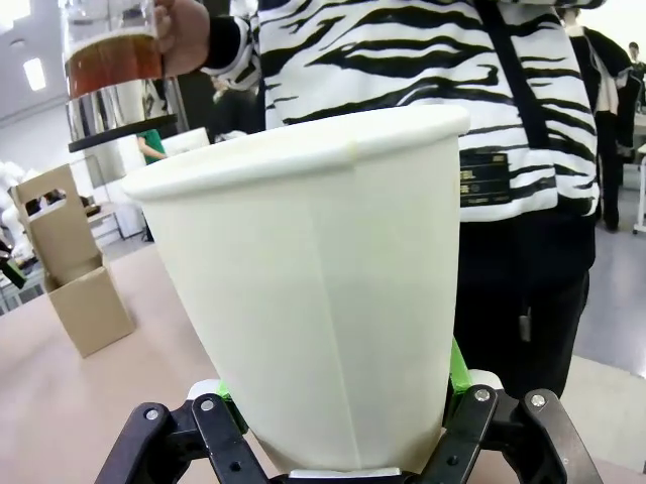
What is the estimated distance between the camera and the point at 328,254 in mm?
64

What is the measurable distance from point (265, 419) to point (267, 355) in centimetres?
2.7

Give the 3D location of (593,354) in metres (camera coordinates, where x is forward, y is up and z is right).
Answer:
(1.156, -0.422, 1.088)

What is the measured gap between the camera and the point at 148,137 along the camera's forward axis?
3.732 m

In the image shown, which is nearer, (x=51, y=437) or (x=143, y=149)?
(x=51, y=437)

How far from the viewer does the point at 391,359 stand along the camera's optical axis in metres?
0.077

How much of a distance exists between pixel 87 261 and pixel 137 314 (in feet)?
0.335

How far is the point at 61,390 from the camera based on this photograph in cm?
30.5

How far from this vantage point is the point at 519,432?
8.5 centimetres

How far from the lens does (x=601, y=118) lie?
6.199ft

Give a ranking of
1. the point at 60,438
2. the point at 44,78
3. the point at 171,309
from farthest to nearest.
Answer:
the point at 44,78
the point at 171,309
the point at 60,438

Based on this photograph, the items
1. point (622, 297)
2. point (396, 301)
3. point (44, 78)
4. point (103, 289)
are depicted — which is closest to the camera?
point (396, 301)

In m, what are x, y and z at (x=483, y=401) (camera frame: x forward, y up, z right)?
(0.092, -0.044, 0.046)

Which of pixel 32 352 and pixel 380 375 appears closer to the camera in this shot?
pixel 380 375

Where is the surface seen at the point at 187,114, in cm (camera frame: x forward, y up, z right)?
(526.7, 214.5, -215.1)

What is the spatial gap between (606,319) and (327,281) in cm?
182.9

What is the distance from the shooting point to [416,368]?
0.269 ft

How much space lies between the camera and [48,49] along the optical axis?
2675mm

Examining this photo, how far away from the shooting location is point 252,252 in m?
0.065

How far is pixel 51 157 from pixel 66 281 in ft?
19.498

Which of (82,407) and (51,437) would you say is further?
(82,407)

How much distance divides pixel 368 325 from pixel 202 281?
3.5 centimetres
